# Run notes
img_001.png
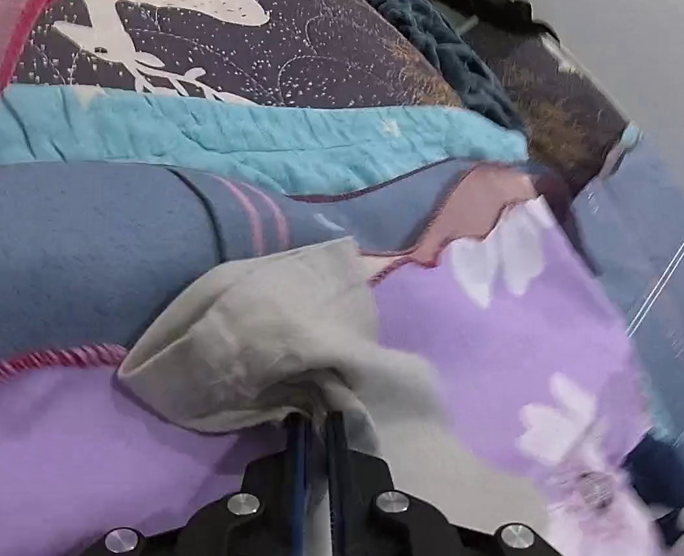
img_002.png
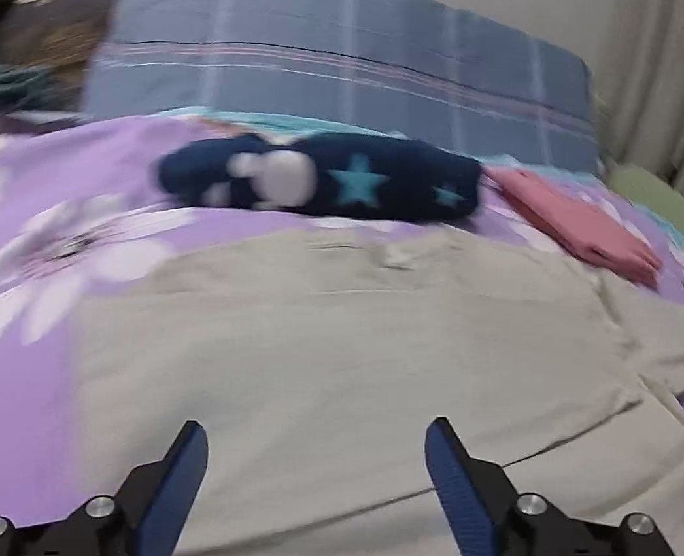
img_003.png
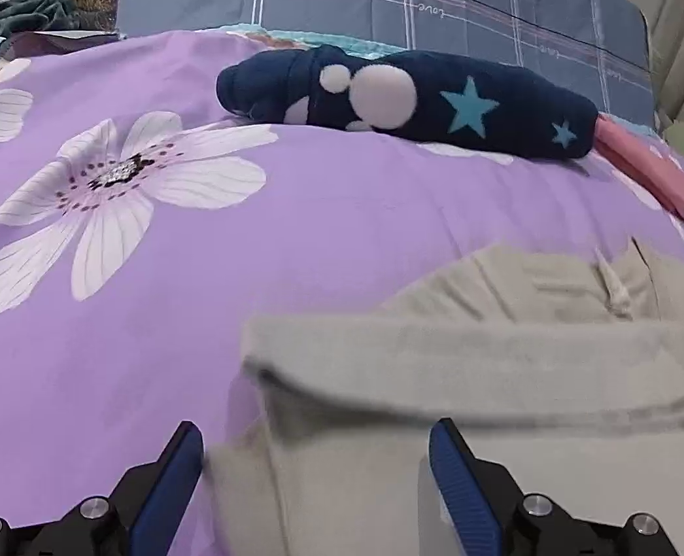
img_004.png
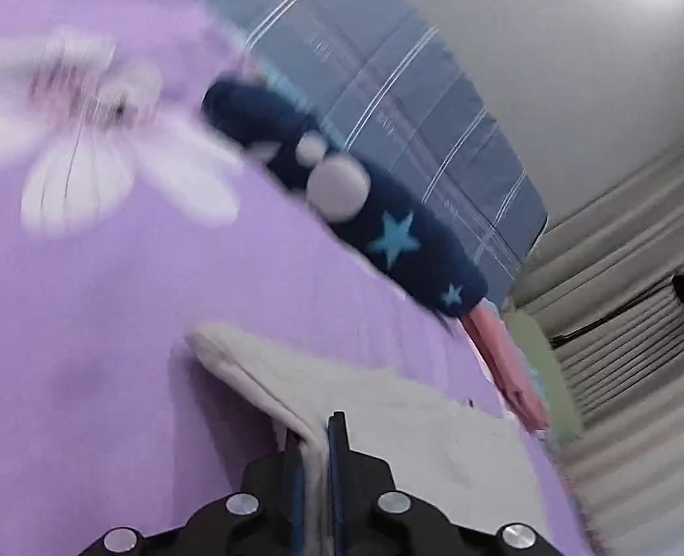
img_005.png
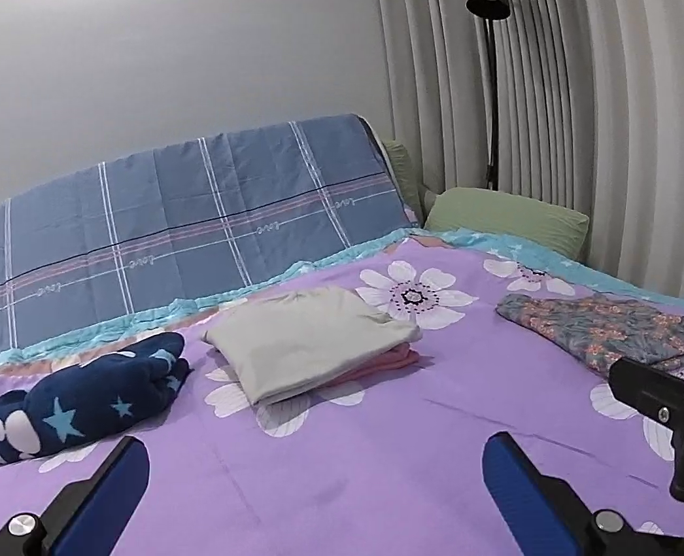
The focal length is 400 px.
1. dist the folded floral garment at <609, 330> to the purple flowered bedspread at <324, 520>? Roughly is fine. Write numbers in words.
Forty-one centimetres.
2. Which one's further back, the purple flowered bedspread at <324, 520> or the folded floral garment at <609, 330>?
The folded floral garment.
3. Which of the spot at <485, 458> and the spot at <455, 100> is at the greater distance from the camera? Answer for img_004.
The spot at <455, 100>.
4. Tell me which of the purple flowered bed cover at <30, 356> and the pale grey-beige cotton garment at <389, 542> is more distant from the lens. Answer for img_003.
The purple flowered bed cover.
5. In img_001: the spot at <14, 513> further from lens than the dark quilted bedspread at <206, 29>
No.
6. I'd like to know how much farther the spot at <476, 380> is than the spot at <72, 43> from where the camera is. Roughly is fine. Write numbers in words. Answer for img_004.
Twenty centimetres.
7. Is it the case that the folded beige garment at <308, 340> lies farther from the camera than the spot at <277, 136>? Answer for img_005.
No.
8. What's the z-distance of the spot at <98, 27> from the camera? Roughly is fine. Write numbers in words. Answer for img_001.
Fifteen centimetres.
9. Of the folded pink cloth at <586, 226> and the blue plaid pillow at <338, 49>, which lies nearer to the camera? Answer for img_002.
The folded pink cloth.
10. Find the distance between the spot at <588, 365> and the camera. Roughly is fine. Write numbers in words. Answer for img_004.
One hundred thirty-two centimetres.
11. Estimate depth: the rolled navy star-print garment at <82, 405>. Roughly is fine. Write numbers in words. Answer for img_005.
Thirty-nine centimetres.
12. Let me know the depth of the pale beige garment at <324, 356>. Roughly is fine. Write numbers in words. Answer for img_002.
Twenty-three centimetres.
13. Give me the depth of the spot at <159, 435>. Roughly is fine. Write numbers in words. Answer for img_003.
Thirteen centimetres.
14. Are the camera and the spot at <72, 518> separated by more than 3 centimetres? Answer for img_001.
Yes.
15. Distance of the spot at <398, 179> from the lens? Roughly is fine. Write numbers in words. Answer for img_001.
Twenty-six centimetres.
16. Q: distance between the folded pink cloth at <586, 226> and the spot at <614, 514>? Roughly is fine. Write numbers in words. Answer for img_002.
Thirty-nine centimetres.
